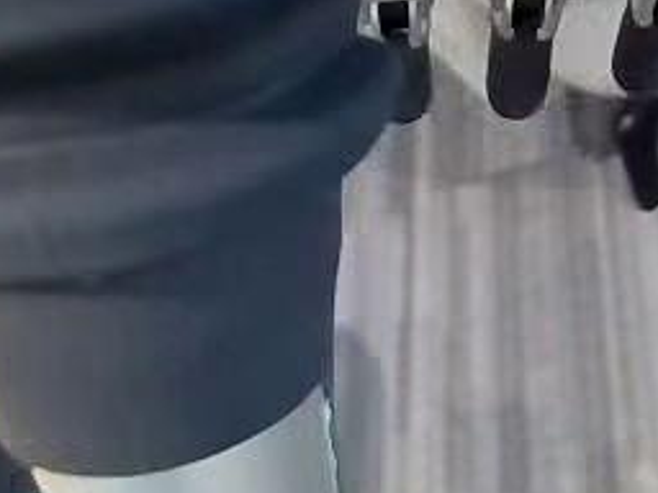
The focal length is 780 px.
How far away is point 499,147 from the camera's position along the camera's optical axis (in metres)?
0.80

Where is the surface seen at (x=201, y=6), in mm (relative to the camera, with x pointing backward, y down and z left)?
(-48, -14, 8)

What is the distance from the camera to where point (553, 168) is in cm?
74.5

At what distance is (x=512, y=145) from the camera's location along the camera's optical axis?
785mm

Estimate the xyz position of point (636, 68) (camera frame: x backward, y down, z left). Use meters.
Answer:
(-0.174, -0.041, -0.071)

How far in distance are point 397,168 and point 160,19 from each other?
83.5 centimetres

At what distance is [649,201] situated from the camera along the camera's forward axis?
66.8 centimetres

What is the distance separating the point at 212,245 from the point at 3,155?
1.4 cm

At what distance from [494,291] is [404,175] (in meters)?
0.19

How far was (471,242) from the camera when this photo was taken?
775 mm

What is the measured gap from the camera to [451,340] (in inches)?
29.43

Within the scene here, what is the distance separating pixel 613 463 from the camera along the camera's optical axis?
1.990ft

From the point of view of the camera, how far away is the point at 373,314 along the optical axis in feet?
2.69

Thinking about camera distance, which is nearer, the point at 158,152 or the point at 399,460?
the point at 158,152

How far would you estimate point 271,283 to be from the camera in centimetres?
6.1

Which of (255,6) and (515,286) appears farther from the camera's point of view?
(515,286)

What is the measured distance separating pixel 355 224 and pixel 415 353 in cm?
18.5

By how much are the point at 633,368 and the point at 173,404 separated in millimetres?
629

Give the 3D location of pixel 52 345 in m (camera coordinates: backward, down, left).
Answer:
(-0.059, 0.007, 0.020)
